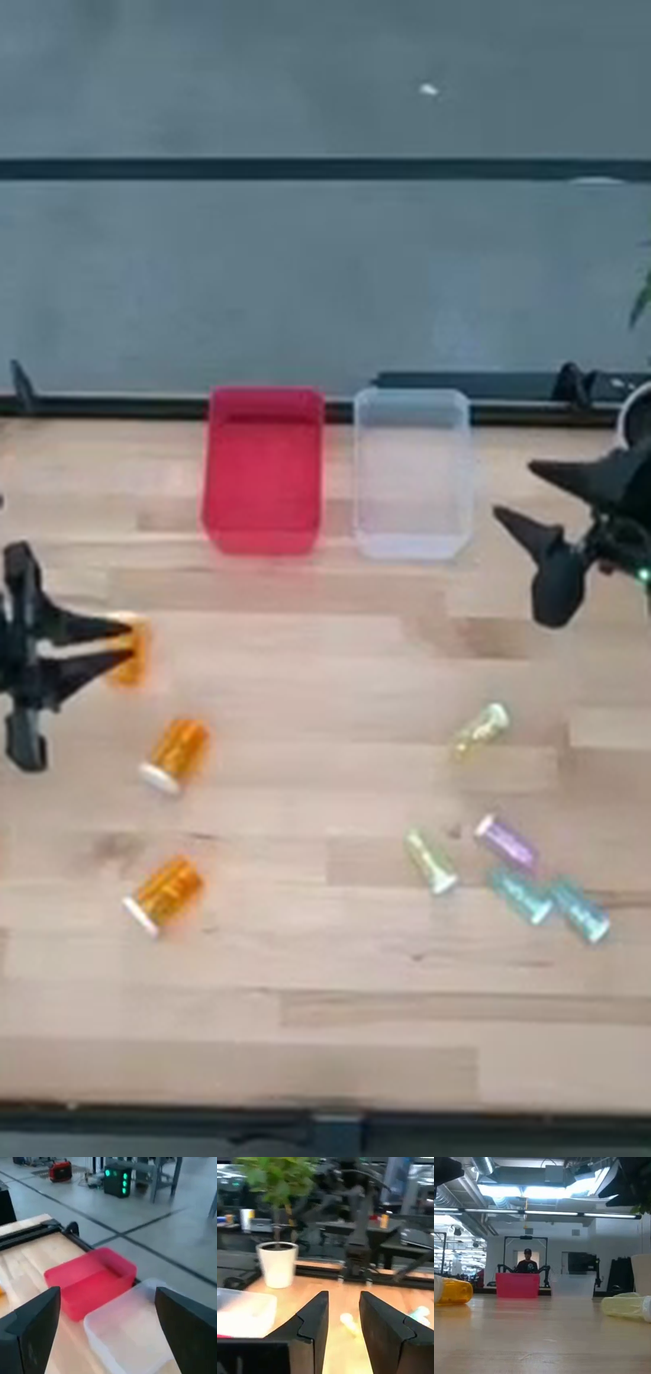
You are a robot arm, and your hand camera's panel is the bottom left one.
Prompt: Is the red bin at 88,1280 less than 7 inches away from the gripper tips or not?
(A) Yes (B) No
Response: (B)

